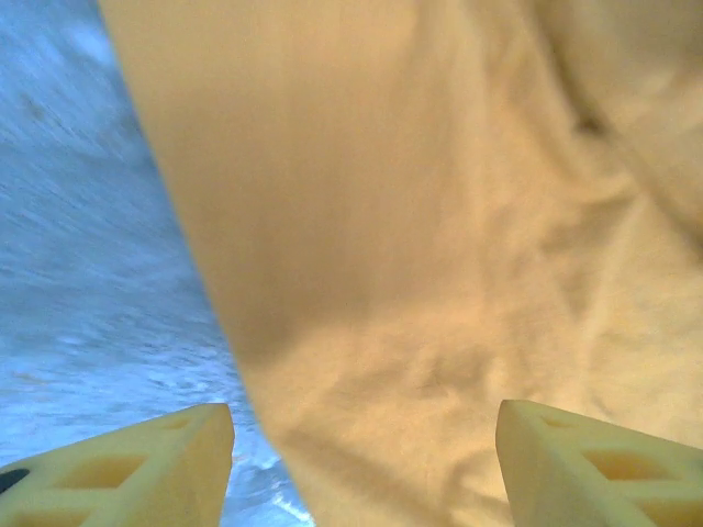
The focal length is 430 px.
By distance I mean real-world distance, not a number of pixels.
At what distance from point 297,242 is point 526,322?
0.305ft

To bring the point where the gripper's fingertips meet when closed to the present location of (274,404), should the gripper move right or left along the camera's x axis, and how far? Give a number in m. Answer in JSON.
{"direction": "left", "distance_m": 0.030}

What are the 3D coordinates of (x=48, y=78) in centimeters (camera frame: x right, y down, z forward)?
(-9.7, -5.9, 13.4)

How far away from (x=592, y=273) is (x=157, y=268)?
0.16 meters

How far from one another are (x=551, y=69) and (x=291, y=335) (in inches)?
5.72

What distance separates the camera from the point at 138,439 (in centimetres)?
7.3

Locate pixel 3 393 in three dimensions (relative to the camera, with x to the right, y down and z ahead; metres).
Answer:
(-0.108, 0.040, 0.130)

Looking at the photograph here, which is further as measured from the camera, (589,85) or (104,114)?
(589,85)

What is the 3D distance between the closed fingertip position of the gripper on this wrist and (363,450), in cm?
6.7

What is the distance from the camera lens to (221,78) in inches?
5.71

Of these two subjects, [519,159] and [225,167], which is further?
[519,159]

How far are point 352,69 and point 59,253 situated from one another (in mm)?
115

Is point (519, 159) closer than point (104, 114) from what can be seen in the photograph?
No

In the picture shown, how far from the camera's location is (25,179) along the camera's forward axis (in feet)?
0.43

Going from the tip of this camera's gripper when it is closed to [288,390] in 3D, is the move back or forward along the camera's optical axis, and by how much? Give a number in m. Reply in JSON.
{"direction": "forward", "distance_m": 0.055}

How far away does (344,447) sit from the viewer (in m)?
0.15

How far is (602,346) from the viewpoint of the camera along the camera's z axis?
171 mm

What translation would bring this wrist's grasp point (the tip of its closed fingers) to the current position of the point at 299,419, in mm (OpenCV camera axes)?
(-21, 19, 55)

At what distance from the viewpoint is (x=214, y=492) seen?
8.4 centimetres

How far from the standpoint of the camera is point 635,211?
0.18 metres

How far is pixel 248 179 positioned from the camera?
146 millimetres

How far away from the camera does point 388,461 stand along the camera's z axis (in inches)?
6.07

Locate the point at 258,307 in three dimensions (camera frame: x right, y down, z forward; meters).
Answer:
(-0.033, 0.015, 0.146)

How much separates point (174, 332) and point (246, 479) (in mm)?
55

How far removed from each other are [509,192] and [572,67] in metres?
0.06
